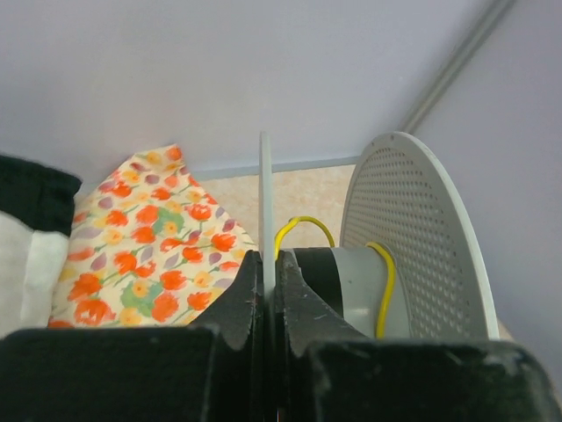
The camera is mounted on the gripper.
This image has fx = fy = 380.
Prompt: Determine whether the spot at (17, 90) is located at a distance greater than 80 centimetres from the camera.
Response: no

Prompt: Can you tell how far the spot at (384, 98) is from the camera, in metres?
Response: 0.834 metres

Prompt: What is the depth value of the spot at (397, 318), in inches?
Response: 6.2 inches

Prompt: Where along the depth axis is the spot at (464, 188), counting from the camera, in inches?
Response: 33.5 inches

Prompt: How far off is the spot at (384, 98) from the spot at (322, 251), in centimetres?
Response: 72.7 centimetres

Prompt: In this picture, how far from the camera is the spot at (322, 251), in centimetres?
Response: 18.8 centimetres

